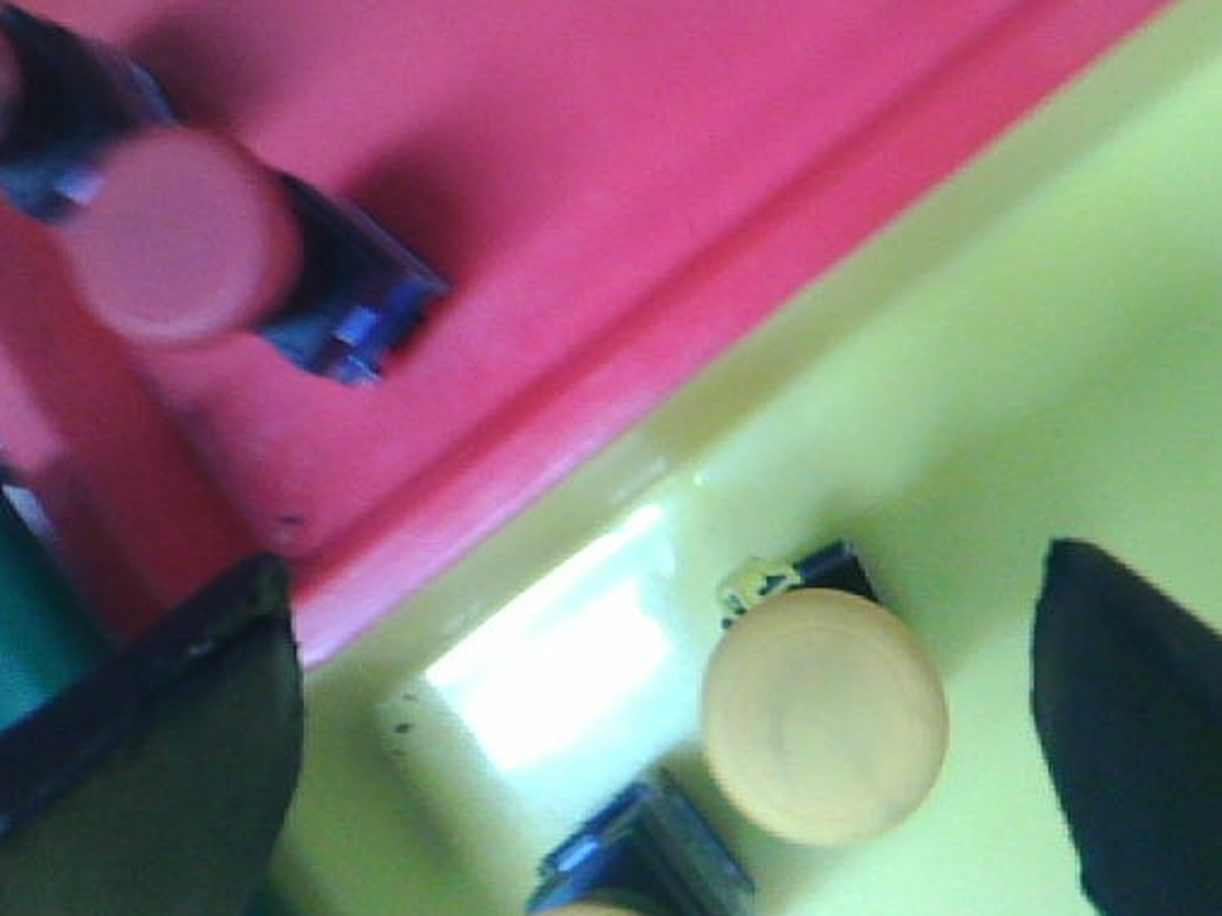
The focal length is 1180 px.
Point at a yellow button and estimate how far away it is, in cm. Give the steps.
Location: (825, 712)
Endpoints: (699, 726), (936, 670)
Apparent size = √((936 − 699)² + (726 − 670)²) = 244 px
True size ≈ 3.8 cm
Distance from the camera = focal length × true size / apparent size = 1180 × 3.8 / 244 = 18.4 cm
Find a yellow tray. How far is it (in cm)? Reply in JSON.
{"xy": [1201, 271], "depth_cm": 25.1}
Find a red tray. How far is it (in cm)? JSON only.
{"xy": [623, 32], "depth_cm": 27.5}
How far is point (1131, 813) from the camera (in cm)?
9.5
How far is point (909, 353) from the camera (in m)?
0.259
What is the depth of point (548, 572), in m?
0.264
